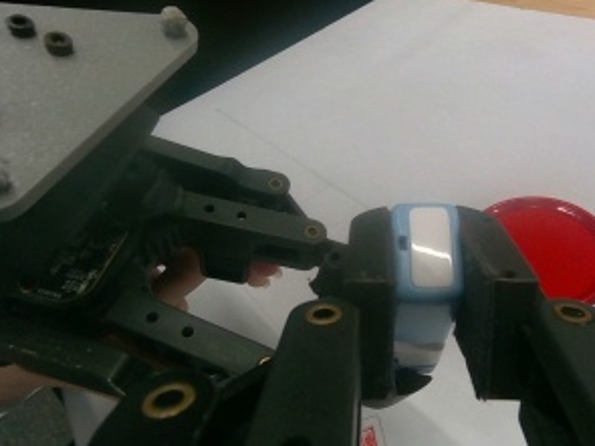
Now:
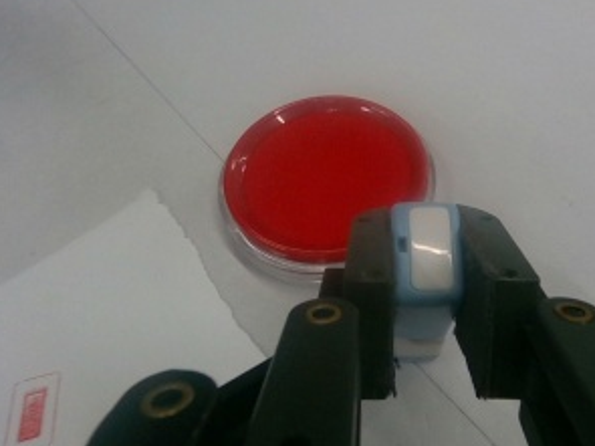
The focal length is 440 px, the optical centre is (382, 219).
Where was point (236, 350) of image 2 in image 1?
hidden
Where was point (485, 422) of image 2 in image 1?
out of view
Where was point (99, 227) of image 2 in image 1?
hidden
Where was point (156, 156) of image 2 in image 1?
hidden
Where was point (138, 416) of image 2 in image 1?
on the gripper
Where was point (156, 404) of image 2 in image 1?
on the gripper
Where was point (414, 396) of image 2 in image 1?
out of view
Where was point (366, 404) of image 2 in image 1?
out of view
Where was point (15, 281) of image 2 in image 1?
hidden
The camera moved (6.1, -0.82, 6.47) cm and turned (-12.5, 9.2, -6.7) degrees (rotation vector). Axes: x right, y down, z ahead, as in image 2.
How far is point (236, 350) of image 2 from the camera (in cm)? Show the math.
In image 1: hidden, so can't triangulate
Depth ≈ 14.2 cm
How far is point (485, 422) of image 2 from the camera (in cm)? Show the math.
In image 1: out of view, so can't triangulate
Depth ≈ 12.9 cm
